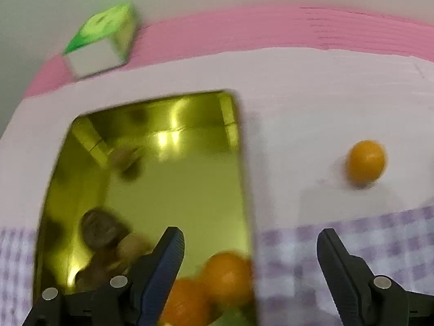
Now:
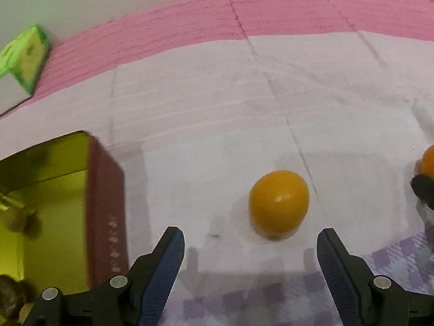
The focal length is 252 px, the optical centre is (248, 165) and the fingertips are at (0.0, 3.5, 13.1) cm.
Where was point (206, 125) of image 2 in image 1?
[306, 107]
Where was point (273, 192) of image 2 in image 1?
[365, 152]
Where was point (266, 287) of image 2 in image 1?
[356, 220]
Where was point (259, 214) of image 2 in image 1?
[354, 166]
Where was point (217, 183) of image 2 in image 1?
[318, 147]
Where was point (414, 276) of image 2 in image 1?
out of view
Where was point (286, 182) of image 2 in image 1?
[372, 147]
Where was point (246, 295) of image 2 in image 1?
[342, 225]
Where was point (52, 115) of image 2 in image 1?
[154, 82]
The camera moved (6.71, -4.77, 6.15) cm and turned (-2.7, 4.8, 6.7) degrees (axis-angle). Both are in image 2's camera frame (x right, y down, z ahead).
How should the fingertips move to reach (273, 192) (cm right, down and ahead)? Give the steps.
Same point in image 1: (365, 152)
Lens distortion: too large to triangulate
Depth by eye ≈ 13.8 cm
Right of the camera = (x - centre x) * depth / focal length = (273 - 248) * 13.8 / 252 = 1.4 cm
Down from the camera = (y - centre y) * depth / focal length = (192 - 165) * 13.8 / 252 = 1.5 cm
From the fingertips = (right, down, depth) - fingertips = (1.4, 1.5, 13.8) - (0.0, 3.5, 13.1) = (1.4, -2.0, 0.7) cm
If I closed now, would that point be between the fingertips? maybe
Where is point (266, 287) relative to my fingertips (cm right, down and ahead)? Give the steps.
Same point in image 1: (356, 220)
Lens distortion: significant, but it mostly cancels in the depth
Corrected for the turn = (356, 220) rotated by (2.7, -4.8, -6.7) degrees = (336, 195)
Disparity in y = 195 - 287 = -92 px
Pixels from centre = 195 - 165 = 30 px
Depth = (focal length * move down - pixels from centre * move ahead) / disparity = (252 * (-4.77) - 30 * 6.15) / (-92) = (-1202.04 - 184.5) / (-92) = -1386.54 / (-92) = 15.1 cm
Right of the camera ≈ 1.1 cm
Down from the camera ≈ 8.1 cm
From the fingertips = (right, down, depth) - fingertips = (1.1, 8.1, 15.1) - (0.0, 3.5, 13.1) = (1.1, 4.6, 2.0) cm
If I closed now, would that point be between the fingertips? no
